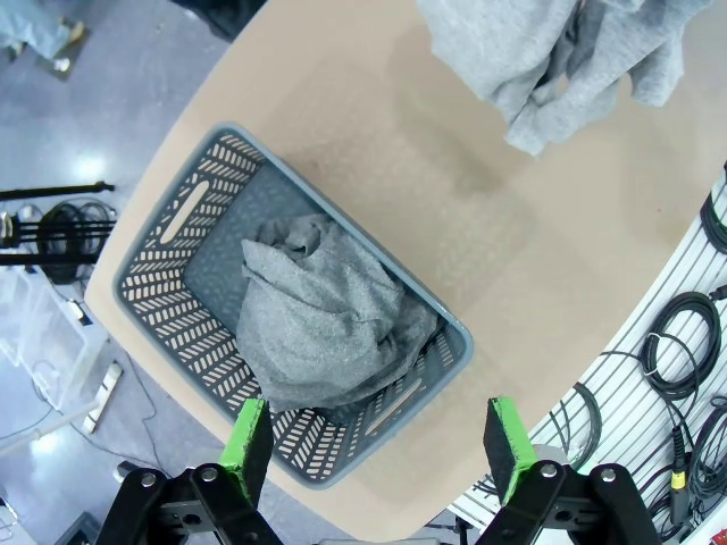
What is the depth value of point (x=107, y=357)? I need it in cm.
around 155.1 centimetres
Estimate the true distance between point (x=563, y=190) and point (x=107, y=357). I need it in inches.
around 72.0 inches
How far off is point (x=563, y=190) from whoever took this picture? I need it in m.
around 0.419 metres
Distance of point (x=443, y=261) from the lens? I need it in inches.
around 17.6 inches
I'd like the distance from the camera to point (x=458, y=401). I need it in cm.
around 46.3 centimetres
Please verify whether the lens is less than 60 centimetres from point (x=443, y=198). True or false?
true
